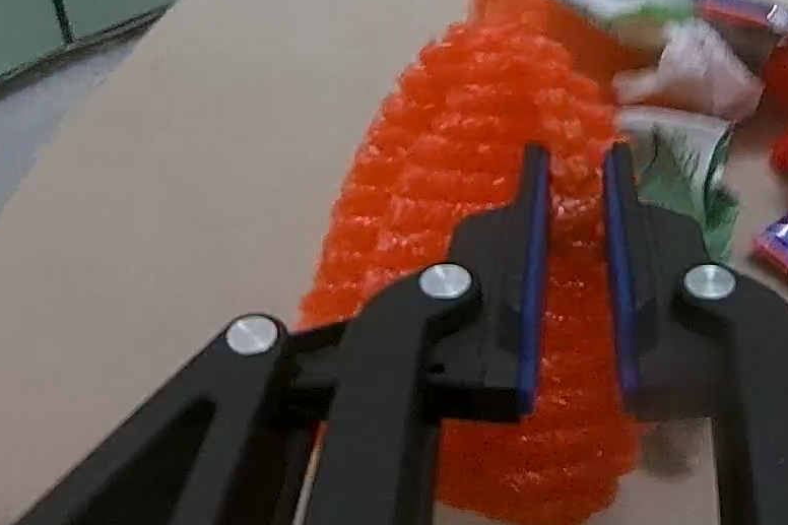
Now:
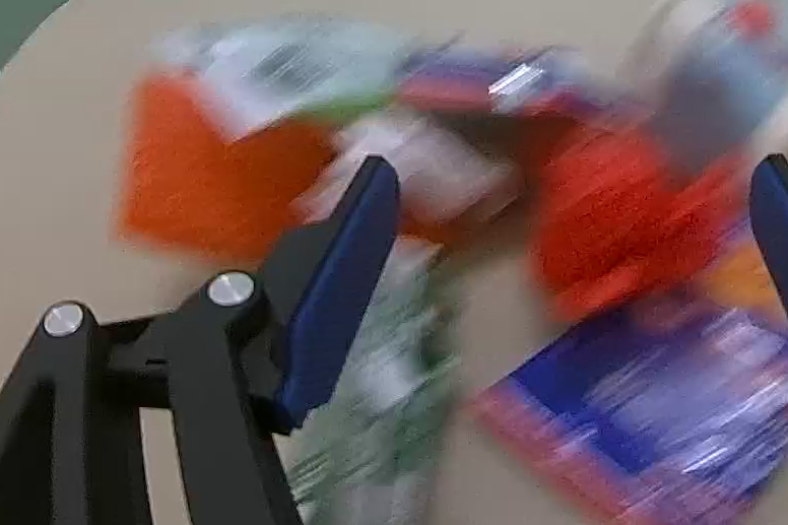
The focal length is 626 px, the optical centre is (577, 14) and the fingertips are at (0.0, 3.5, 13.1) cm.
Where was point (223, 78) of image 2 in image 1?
out of view
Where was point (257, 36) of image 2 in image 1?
out of view
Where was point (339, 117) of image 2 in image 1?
[662, 19]
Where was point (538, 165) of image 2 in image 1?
[787, 80]
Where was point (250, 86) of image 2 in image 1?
out of view
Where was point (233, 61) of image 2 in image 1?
out of view
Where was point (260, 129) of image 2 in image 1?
[613, 19]
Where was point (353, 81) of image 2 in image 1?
out of view
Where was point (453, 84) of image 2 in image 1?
[741, 8]
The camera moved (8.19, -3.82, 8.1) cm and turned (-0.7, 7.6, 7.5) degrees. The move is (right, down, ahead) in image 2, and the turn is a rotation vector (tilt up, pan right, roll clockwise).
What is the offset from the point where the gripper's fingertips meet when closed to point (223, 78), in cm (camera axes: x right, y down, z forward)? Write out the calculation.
Same point in image 1: out of view, so can't triangulate
Estimated depth ~ 18.7 cm
Right of the camera ~ -12.0 cm
Down from the camera ~ 2.2 cm
Offset = (right, down, depth) - fingertips = (-12.0, 2.2, 18.7) - (0.0, 3.5, 13.1) = (-12.0, -1.3, 5.6) cm
Between the fingers? no
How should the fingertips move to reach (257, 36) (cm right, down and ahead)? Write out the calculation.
Same point in image 1: out of view, so can't triangulate
Estimated depth ~ 21.5 cm
Right of the camera ~ -12.1 cm
Down from the camera ~ 0.8 cm
Offset = (right, down, depth) - fingertips = (-12.1, 0.8, 21.5) - (0.0, 3.5, 13.1) = (-12.1, -2.7, 8.4) cm
Between the fingers? no
